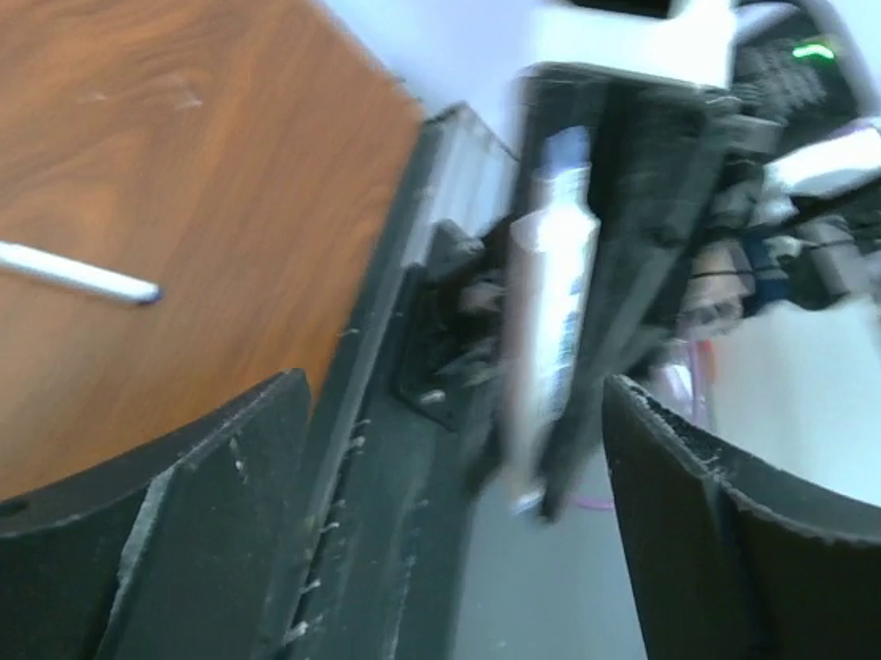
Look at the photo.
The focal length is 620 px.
**For the blue cap located at (565, 151) to have a smaller x coordinate than the white pen located at (8, 256), which way must the x-axis increase across the image: left or right?**
left

**If the blue cap located at (565, 151) is pushed straight away from the white pen located at (8, 256), which way does the blue cap located at (565, 151) slide in the image, left or right?**
right

**If this image loads line by line from the top down, which of the blue cap located at (565, 151) or the white pen located at (8, 256) appears on screen first?**
the blue cap

